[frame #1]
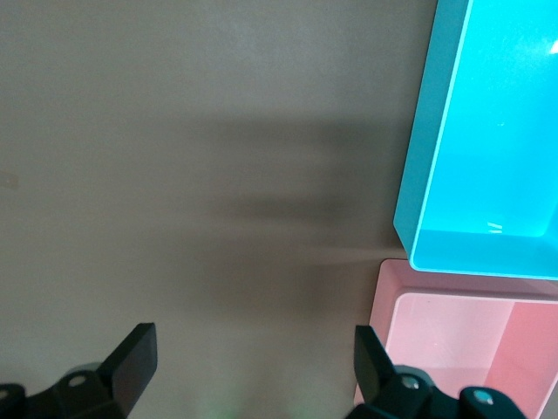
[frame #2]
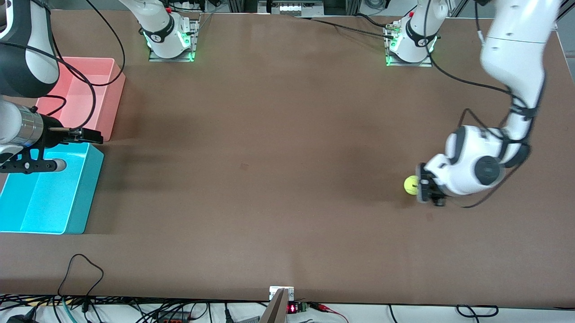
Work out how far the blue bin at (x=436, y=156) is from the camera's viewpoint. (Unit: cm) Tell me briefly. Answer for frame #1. Roughly 34.8 cm.
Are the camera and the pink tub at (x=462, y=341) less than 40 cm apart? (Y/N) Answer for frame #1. N
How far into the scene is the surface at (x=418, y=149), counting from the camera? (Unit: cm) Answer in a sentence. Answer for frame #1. Its depth is about 39.9 cm.
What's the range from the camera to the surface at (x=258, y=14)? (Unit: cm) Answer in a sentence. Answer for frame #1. It's roughly 38.5 cm from the lens.
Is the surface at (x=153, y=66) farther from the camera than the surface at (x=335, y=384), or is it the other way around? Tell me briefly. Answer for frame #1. The surface at (x=335, y=384).
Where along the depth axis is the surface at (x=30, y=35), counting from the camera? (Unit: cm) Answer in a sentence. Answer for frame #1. It's roughly 39.5 cm from the lens.
